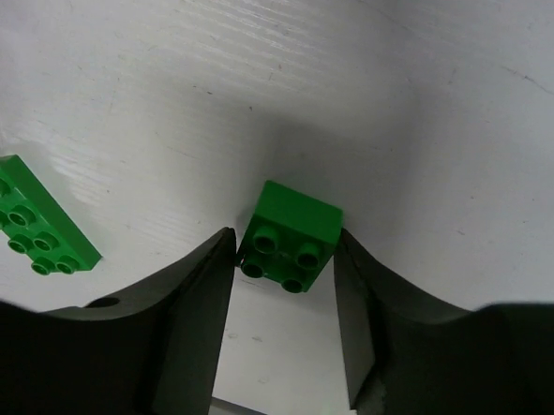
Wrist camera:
Were the wrist camera rolled upside down about its lens axis, would the square green brick at pixel x=291, y=232 show up to the right or left of the long green brick at pixel x=42, y=223? Return JSON.
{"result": "left"}
If a robot misplaced the square green brick at pixel x=291, y=232 onto the long green brick at pixel x=42, y=223's location, which direction in the image fixes it, left or right? Return JSON.
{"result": "right"}
